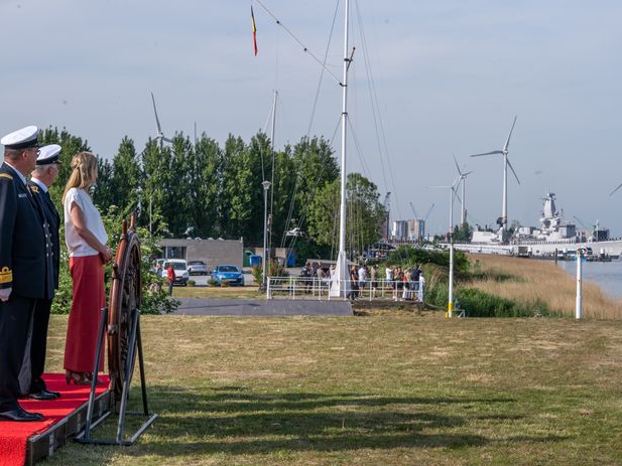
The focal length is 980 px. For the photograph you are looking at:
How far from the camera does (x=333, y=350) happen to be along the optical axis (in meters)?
13.5

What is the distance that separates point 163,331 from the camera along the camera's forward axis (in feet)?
50.5

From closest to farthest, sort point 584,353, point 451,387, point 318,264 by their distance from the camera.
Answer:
1. point 451,387
2. point 584,353
3. point 318,264

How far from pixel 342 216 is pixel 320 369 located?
32.2m

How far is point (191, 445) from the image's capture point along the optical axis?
6847 mm

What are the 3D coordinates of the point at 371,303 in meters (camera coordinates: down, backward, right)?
(2.63, -36.66, 2.25)

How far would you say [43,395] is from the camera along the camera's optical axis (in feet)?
24.0

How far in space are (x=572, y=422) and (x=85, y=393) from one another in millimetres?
3963

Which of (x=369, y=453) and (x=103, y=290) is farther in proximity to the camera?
(x=103, y=290)

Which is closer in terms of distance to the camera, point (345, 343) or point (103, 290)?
point (103, 290)

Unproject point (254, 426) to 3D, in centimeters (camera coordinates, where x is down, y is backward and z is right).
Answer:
(151, -768, -44)

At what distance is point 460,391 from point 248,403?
2406mm

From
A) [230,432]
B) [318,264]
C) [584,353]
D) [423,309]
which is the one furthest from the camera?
[318,264]

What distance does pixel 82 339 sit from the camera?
786 cm

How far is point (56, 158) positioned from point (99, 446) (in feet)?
8.44

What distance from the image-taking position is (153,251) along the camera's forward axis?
23701 millimetres

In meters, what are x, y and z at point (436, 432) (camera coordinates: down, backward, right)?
(1.54, -7.58, 0.96)

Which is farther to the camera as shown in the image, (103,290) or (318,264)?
(318,264)

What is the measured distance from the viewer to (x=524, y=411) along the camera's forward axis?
8673 millimetres

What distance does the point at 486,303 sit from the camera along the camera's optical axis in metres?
37.6

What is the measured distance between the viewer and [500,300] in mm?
37754

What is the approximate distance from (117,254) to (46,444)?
169 cm

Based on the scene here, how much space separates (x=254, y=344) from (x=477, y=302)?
24991 mm
